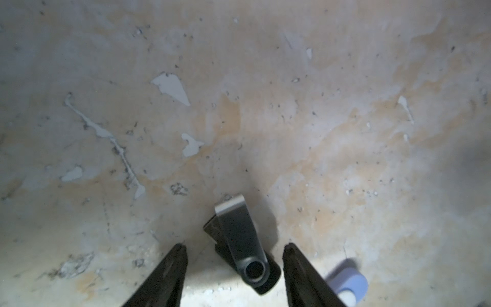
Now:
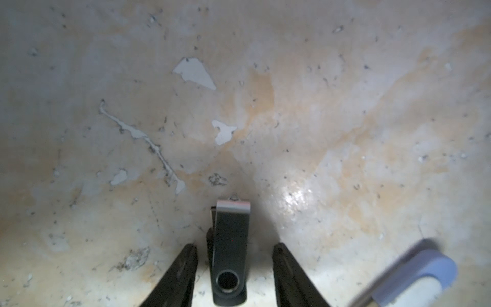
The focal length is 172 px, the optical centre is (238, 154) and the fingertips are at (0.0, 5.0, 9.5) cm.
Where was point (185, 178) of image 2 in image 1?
[146, 184]
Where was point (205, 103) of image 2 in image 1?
[178, 116]
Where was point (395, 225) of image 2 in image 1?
[327, 245]
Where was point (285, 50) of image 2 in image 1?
[253, 86]
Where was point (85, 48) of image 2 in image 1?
[61, 39]
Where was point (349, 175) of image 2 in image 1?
[294, 199]
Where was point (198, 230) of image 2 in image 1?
[152, 237]
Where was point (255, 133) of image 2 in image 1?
[220, 151]
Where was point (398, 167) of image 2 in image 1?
[331, 197]
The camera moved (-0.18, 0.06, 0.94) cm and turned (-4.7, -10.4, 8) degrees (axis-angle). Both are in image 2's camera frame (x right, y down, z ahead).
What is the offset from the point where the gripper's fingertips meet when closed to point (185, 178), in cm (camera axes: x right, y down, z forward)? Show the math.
Same point in image 1: (146, 184)
Lens distortion: small
With the camera's turn undone = (146, 184) rotated by (4.7, 10.4, -8) degrees = (187, 177)
Parallax in x = 187 − 185 = 2 px, too small to triangulate
Estimated depth ≈ 8.8 cm
Right of the camera = (x − centre x) × depth / focal length = (185 − 238) × 8.8 / 172 = -2.7 cm
Down from the camera = (y − centre y) × depth / focal length = (178 − 154) × 8.8 / 172 = 1.2 cm
Offset = (right, down, depth) − fingertips = (-2.7, 1.2, 8.8) − (0.0, 5.0, 9.5) = (-2.7, -3.8, -0.7) cm
Between the fingers? no
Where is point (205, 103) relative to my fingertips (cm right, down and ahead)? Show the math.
Same point in image 1: (178, 116)
Lens distortion: small
With the camera's turn undone = (178, 116) rotated by (4.7, 10.4, -8) degrees = (205, 110)
Parallax in y = 110 − 103 = 7 px, too small to triangulate
Estimated depth ≈ 8.2 cm
Right of the camera = (x − centre x) × depth / focal length = (205 − 238) × 8.2 / 172 = -1.6 cm
Down from the camera = (y − centre y) × depth / focal length = (103 − 154) × 8.2 / 172 = -2.4 cm
Offset = (right, down, depth) − fingertips = (-1.6, -2.4, 8.2) − (0.0, 5.0, 9.5) = (-1.6, -7.4, -1.3) cm
Between the fingers? no
